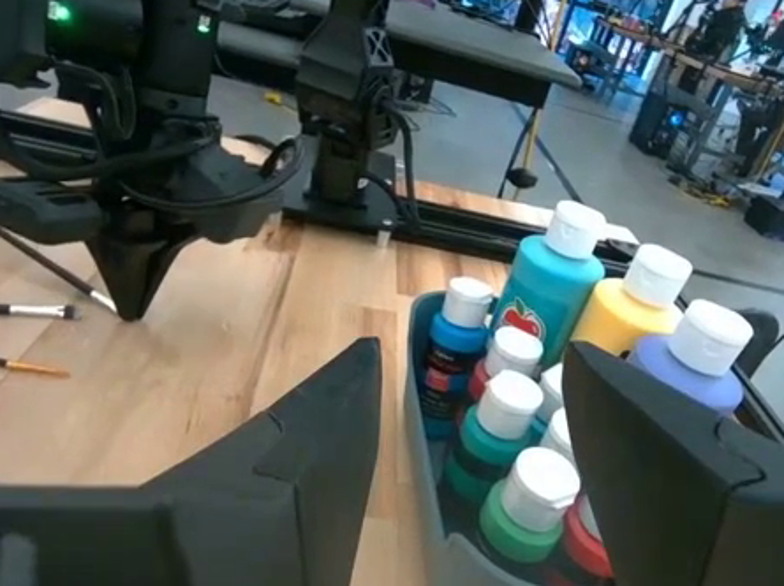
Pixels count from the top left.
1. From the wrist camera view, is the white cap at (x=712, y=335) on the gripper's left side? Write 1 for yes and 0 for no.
0
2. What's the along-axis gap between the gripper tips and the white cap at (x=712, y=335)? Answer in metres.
0.120
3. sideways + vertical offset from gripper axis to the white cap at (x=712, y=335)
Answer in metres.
0.106 right / 0.039 down
